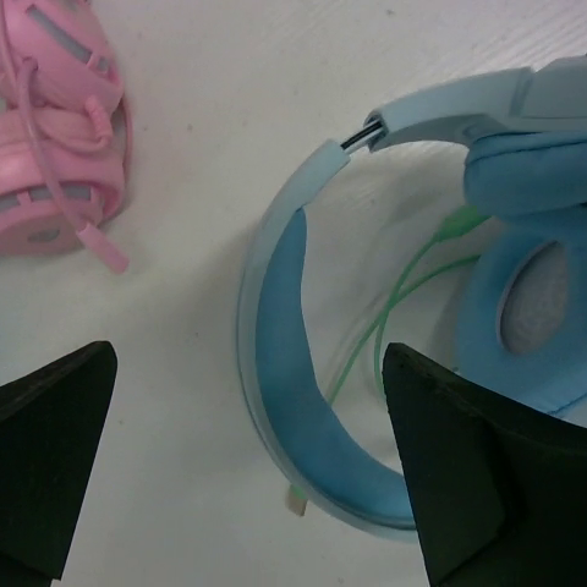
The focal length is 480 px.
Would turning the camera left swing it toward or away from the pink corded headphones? Toward
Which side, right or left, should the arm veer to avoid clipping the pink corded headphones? Right
